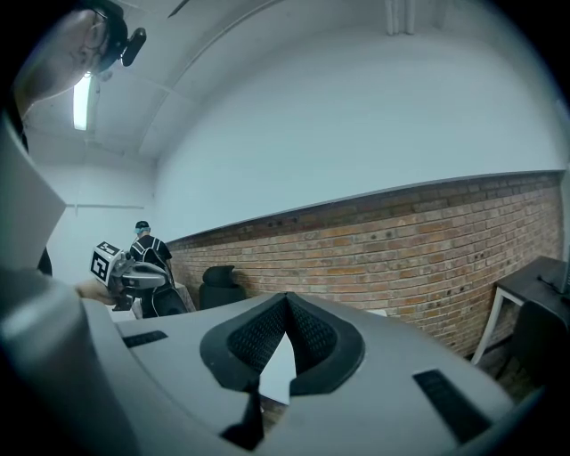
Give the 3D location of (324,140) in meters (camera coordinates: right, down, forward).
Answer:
(0.206, -0.468, 0.629)

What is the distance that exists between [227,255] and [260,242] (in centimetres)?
41.3

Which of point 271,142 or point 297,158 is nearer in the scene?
point 297,158

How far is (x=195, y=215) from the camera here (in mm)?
1179

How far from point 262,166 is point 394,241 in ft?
2.950

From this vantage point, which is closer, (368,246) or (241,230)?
(368,246)

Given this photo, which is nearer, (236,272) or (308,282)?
(308,282)

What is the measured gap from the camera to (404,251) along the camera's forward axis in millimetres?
599

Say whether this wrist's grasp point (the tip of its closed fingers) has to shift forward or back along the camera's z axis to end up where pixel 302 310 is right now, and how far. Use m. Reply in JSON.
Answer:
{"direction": "back", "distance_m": 0.029}

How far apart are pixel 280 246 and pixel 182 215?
4.064 ft

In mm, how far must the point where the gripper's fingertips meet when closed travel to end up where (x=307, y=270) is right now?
793

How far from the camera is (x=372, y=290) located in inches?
26.63

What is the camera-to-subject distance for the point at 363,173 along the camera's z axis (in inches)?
22.07

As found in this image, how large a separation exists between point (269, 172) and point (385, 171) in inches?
24.63

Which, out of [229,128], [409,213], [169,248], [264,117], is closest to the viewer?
[409,213]

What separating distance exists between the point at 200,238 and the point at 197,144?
1.045 m

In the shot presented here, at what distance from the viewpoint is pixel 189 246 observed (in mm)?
1534

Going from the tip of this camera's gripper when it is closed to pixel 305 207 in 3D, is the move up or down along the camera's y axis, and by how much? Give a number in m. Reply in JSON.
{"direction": "up", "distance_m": 0.170}

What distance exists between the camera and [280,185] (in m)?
0.755

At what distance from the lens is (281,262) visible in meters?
0.935

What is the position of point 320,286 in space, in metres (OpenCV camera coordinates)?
(0.222, 0.374, 0.818)

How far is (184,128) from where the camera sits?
4.504 feet

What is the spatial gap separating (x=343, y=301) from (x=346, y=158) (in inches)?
32.48

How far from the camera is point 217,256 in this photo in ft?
4.124

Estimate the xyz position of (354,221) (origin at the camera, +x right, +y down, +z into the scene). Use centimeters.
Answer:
(39.4, -4.0, 72.0)

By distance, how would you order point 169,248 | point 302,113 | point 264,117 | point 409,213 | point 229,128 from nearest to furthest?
point 409,213
point 302,113
point 264,117
point 229,128
point 169,248

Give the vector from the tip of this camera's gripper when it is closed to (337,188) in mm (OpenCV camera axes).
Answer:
(262, -248, 513)
